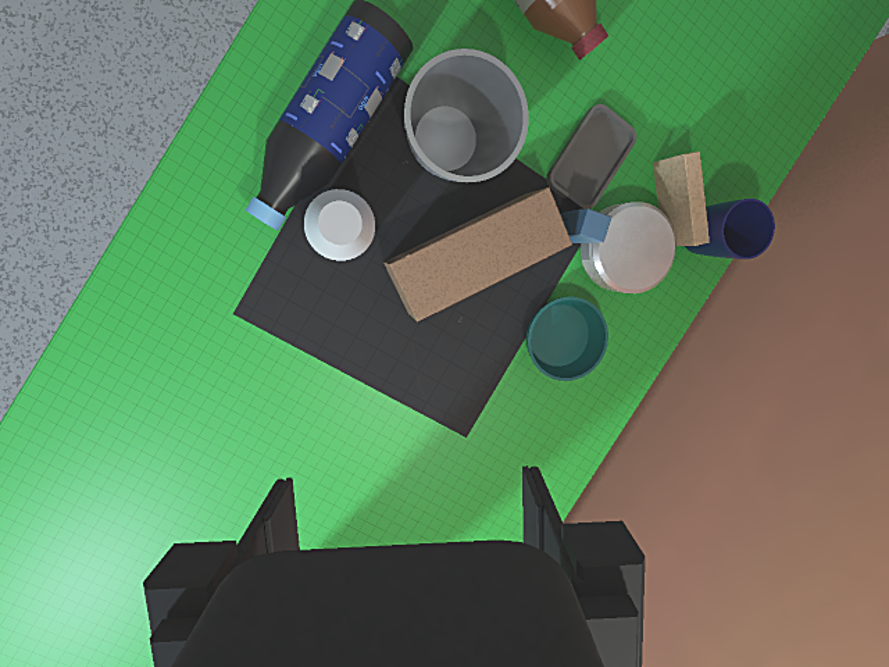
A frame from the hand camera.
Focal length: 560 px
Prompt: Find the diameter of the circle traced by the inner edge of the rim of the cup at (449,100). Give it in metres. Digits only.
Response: 0.087

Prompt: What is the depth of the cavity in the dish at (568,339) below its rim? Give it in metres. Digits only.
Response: 0.023

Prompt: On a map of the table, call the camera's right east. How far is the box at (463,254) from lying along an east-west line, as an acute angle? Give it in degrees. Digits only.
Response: 25

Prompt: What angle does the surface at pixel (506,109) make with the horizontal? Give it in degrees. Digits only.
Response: 81

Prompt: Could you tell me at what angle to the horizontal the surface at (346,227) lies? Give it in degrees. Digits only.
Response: 0

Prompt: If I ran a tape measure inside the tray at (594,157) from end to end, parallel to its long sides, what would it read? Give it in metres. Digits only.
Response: 0.082

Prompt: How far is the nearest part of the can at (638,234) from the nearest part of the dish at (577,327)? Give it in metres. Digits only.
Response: 0.022

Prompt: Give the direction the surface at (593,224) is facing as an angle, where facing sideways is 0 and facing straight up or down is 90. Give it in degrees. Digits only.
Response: 90

